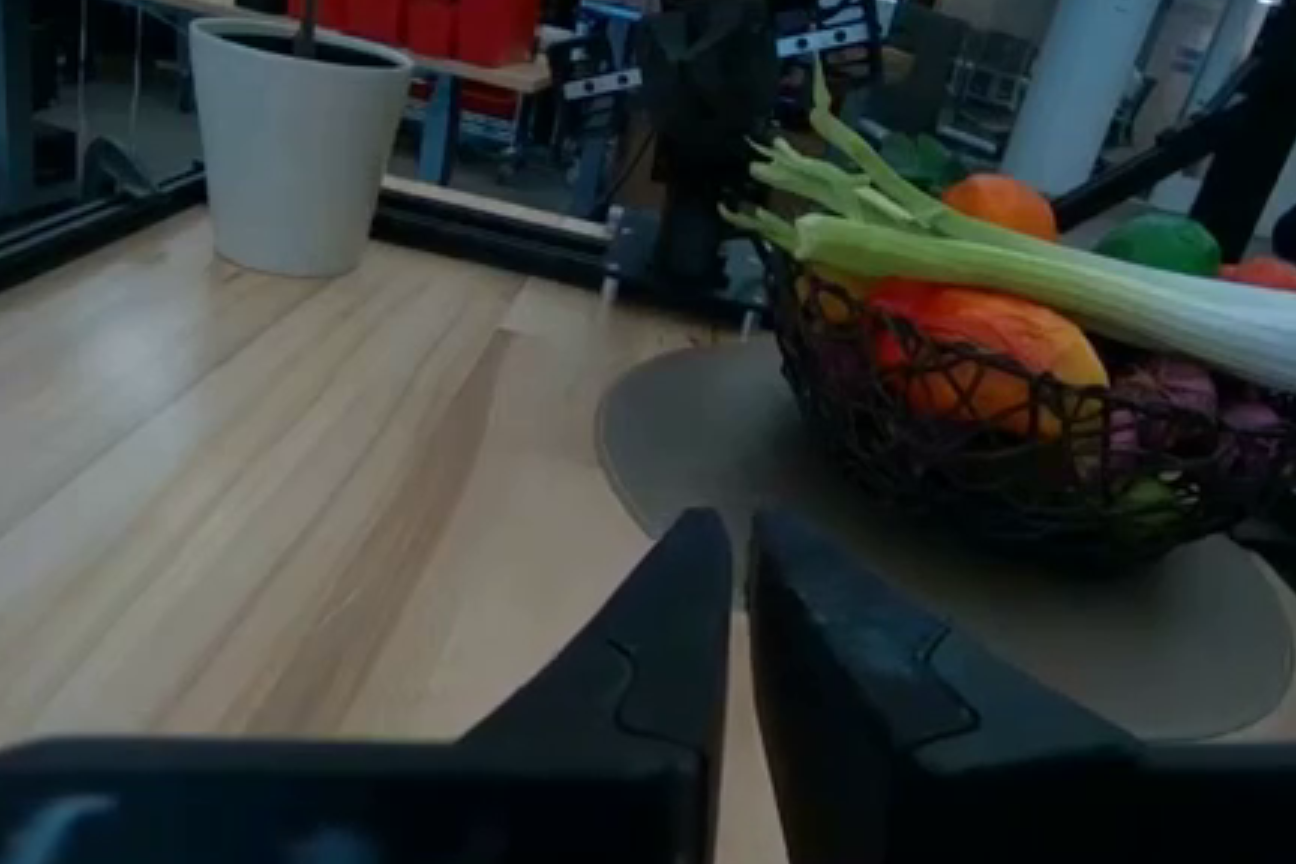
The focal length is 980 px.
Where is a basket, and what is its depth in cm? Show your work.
Position in the image: (1084, 478)
Endpoints: (785, 374), (1267, 501)
Size in the image = √((1267 − 785)² + (501 − 374)²) = 498 px
Actual size ≈ 23.7 cm
Depth = focal length × actual size ÷ size in the image = 980 × 23.7 ÷ 498 = 46.6 cm
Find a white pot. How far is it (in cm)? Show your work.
Position in the image: (298, 115)
Endpoints: (300, 61), (300, 274)
Size in the image = 274 − 61 = 213 px
Actual size ≈ 13.4 cm
Depth = focal length × actual size ÷ size in the image = 980 × 13.4 ÷ 213 = 61.7 cm
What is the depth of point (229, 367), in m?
0.493
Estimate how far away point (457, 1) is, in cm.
206.0
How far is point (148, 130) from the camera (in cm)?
343.7
